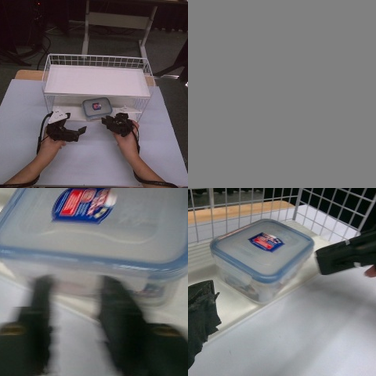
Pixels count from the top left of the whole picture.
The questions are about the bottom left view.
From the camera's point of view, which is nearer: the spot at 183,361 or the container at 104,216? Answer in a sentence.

Of the spot at 183,361 and the container at 104,216, the one in front from the camera's view is the spot at 183,361.

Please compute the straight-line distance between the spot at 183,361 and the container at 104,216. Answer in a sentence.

The straight-line distance between the spot at 183,361 and the container at 104,216 is 9.5 cm.

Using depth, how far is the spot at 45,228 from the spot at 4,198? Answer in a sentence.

A string stretched from the spot at 45,228 to the spot at 4,198 would measure 15.5 cm.

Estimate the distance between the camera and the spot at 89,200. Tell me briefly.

The depth of the spot at 89,200 is 14.7 cm.

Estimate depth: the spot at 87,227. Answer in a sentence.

Looking through the camera, the spot at 87,227 is about 13.5 cm away.

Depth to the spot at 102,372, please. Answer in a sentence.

From the viewpoint of this photo, the spot at 102,372 is 14.8 cm away.

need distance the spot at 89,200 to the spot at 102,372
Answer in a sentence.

The 3D distance between the spot at 89,200 and the spot at 102,372 comes to 11.0 cm.

